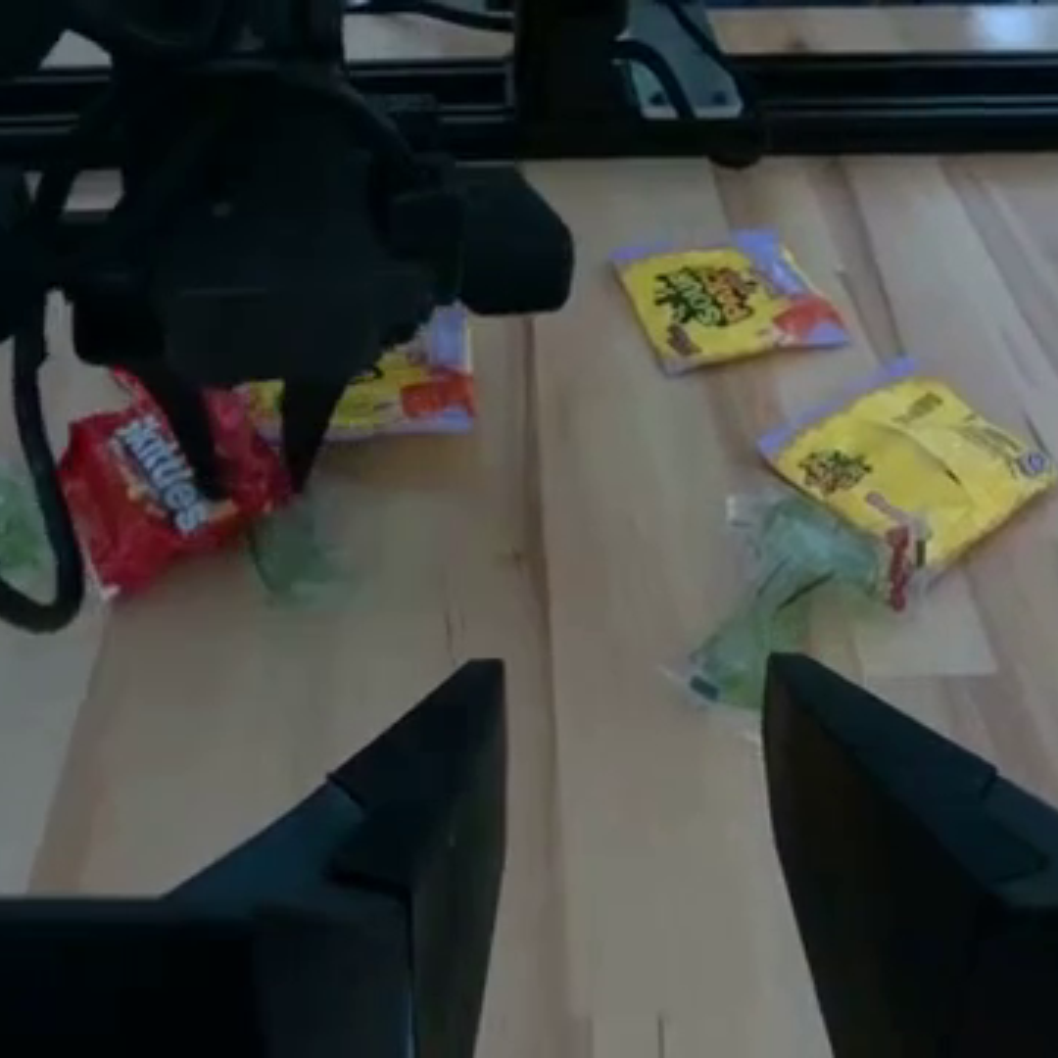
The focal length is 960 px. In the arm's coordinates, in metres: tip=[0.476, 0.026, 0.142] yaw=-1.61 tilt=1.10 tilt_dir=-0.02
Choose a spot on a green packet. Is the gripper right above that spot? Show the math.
Green packet: pixel (780, 601)
Going straight down, the gripper lands at: (586, 1048)
Offset right in the image: about 0.061 m
Offset up in the image: about 0.116 m
Image right, in the arm's axes = (cos(yaw), sin(yaw)) = (cos(-1.61), sin(-1.61)) = (-0.039, -0.999)
Image up, in the arm's axes = (-sin(yaw), cos(yaw)) = (0.999, -0.039)
Move = offset right * image right + offset up * image up = 0.061 * (-0.039, -0.999) + 0.116 * (0.999, -0.039) = (0.114, -0.065) m
Goal = tip + move = (0.476, 0.026) + (0.114, -0.065) = (0.590, -0.039) m
Distance to move = sqrt(0.114^2 + (-0.065)^2) = 0.131 m
Lined up (within 0.02 m)? 0.131 >= 0.02, so no
